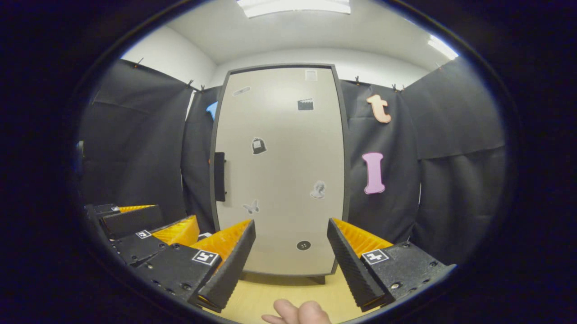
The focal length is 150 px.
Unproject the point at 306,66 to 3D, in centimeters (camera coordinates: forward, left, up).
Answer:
(37.2, -5.5, 37.2)

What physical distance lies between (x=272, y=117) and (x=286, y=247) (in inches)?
17.03

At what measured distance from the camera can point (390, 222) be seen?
79.0 cm

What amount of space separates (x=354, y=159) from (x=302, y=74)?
69.7cm

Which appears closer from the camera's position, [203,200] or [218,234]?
[218,234]

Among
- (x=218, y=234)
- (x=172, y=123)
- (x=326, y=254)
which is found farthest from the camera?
(x=172, y=123)

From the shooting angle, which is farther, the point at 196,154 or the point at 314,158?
the point at 196,154

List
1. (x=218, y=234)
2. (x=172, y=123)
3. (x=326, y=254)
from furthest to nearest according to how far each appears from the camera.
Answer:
(x=172, y=123) > (x=326, y=254) > (x=218, y=234)

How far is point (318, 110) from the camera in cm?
37.4

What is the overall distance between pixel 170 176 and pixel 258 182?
895 millimetres

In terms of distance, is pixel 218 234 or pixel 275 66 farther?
pixel 275 66

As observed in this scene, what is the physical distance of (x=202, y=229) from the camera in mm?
878

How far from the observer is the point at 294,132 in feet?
1.233

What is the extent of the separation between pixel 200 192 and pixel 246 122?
0.837 m

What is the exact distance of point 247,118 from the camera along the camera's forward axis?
380 millimetres

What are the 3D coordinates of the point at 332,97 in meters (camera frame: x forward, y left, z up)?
(0.371, -0.126, 0.227)

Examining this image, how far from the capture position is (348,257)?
0.082 metres

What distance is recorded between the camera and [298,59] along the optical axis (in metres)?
1.100

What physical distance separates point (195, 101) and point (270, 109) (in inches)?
43.74

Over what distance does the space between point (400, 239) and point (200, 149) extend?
1.780 metres

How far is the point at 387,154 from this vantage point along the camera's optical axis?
857 mm

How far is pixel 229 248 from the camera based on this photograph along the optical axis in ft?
0.297

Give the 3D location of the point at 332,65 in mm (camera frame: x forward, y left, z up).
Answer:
(354, -141, 374)
